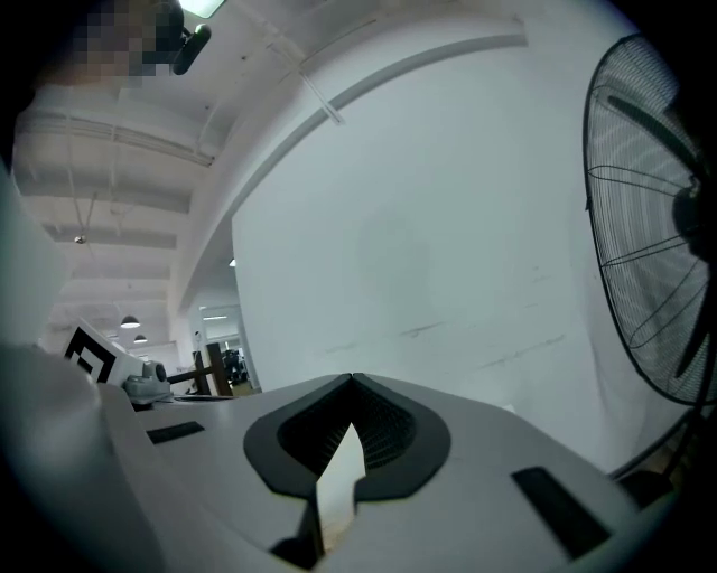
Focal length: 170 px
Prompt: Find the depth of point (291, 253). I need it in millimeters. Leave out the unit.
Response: 739

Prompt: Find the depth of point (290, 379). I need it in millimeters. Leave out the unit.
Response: 741

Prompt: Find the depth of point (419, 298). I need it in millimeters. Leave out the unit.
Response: 472

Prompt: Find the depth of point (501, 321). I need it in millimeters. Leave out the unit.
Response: 362

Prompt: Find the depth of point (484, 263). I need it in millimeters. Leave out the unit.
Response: 387

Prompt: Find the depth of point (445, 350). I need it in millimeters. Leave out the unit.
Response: 431

